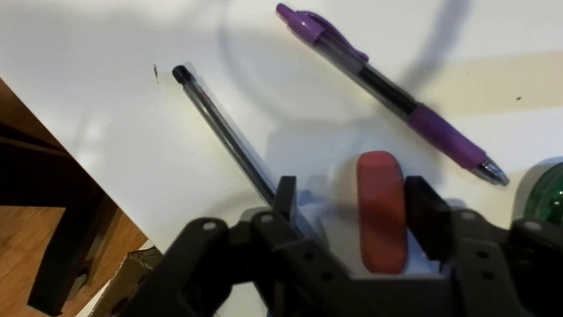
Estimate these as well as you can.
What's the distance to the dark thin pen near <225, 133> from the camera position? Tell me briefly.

Around 0.185 m.

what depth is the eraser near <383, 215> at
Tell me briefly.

Around 0.159 m.

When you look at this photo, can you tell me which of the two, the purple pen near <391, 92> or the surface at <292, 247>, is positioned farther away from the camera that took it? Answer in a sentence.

The purple pen near <391, 92> is the more distant one.

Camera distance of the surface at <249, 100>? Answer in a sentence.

It's roughly 0.189 m from the lens.

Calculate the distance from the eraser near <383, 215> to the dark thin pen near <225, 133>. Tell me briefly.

~0.088 m

